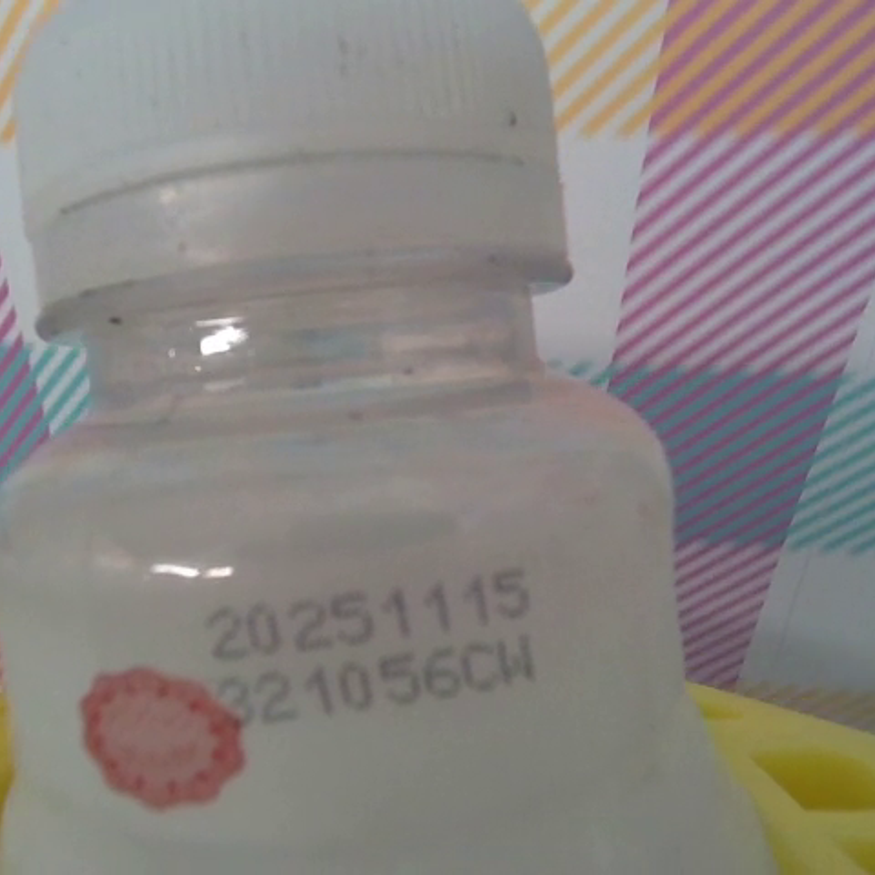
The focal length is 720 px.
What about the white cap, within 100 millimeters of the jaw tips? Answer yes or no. yes
